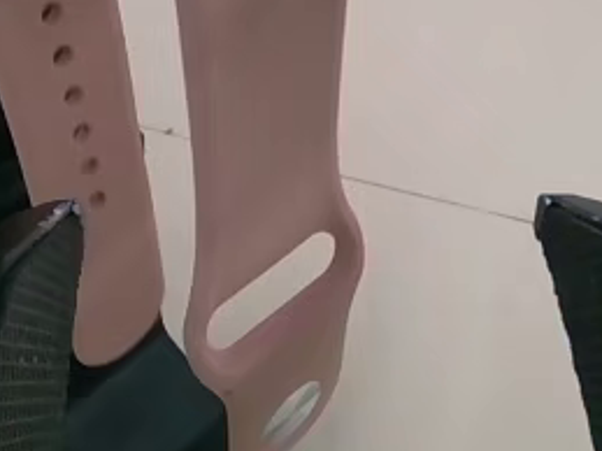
Q1. I'm trying to figure out if the surface at (5, 447) or the surface at (94, 161) is closer to the camera. Which?
A1. surface at (5, 447)

Q2. I'm trying to figure out if the surface at (249, 442) or the surface at (438, 222) is closer to the camera. Which?
A2. surface at (249, 442)

Q3. I'm trying to figure out if the surface at (80, 108) or the surface at (421, 377) is closer to the camera. Which?
A3. surface at (80, 108)

Q4. From where this photo was taken, how far away is the surface at (473, 156), in cm?
A4. 30.2

